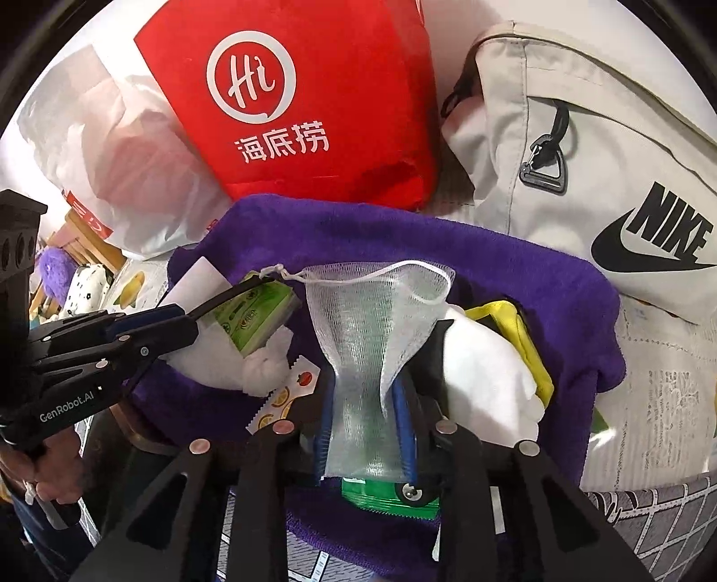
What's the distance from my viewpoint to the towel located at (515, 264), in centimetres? That's 16.5 cm.
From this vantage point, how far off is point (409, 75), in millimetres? About 130 mm from the camera.
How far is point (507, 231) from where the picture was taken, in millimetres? The depth is 174 mm.
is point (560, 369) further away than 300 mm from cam No.
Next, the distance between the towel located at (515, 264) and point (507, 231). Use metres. It's about 0.027 m.
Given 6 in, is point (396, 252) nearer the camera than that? No.
